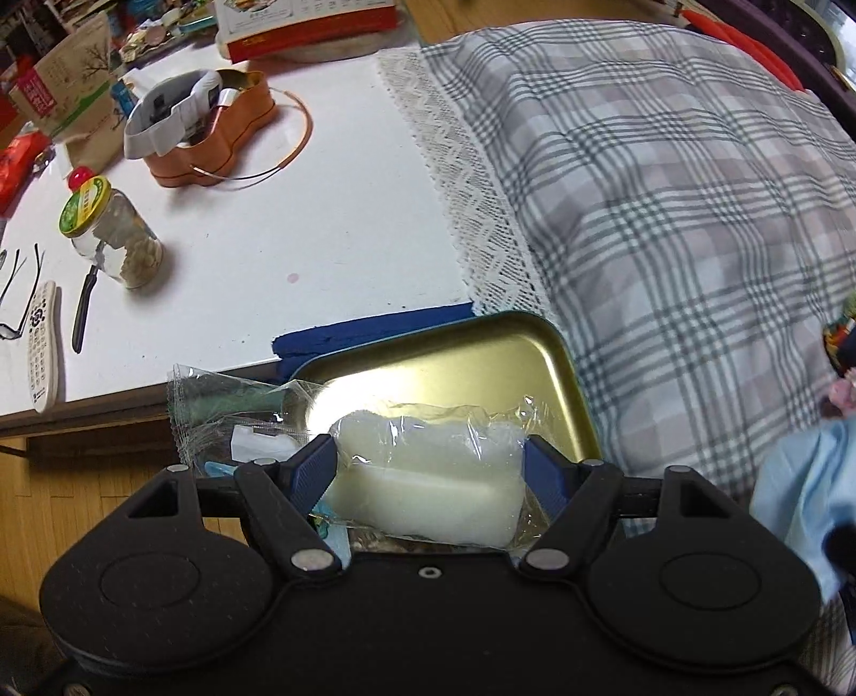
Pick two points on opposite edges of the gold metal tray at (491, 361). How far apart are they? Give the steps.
True size: about 18.7 cm
Edges: (312, 360), (579, 389)
Size in pixels = sqrt((579 - 312)^2 + (389 - 360)^2) = 269 px
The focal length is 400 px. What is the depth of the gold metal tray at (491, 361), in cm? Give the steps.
Distance = focal length * true size / size in pixels = 400 * 18.7 / 269 = 27.8 cm
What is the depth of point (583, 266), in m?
0.28
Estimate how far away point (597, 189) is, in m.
0.27
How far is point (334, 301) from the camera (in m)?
0.33
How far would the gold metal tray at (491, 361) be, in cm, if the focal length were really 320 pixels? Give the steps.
Distance = focal length * true size / size in pixels = 320 * 18.7 / 269 = 22.2 cm
